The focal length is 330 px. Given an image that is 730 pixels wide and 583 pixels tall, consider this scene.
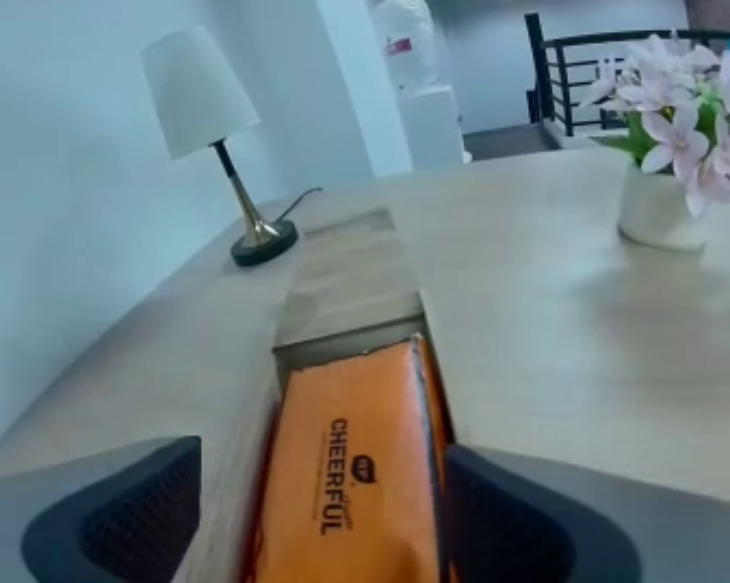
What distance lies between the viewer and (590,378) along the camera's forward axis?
0.697ft

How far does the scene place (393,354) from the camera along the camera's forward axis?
178mm

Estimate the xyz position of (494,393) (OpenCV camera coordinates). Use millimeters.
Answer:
(95, 73, 228)

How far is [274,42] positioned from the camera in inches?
33.42

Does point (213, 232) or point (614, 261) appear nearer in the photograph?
point (614, 261)

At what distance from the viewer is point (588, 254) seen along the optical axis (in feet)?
1.042

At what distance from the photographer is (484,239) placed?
1.310 ft

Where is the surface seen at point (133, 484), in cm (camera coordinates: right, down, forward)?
(-4.6, 4.0, 5.1)

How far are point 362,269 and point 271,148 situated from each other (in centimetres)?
87.8

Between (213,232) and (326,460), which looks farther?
(213,232)

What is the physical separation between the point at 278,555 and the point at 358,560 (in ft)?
0.104

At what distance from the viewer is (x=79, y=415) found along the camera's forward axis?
32.0cm

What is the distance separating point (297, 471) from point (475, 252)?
321 millimetres

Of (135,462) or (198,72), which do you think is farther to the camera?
(198,72)

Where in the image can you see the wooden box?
(217, 571)

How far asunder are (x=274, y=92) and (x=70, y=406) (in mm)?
1036

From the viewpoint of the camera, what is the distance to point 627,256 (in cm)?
29.6

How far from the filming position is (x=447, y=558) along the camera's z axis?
10.6cm
